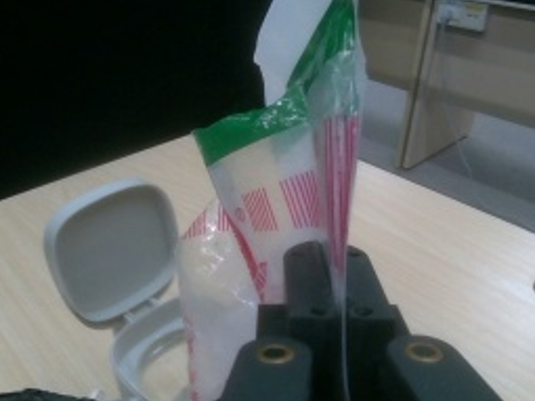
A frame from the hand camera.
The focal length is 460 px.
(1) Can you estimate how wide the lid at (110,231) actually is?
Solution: 7.4 cm
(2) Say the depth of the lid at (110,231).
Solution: 24.4 cm
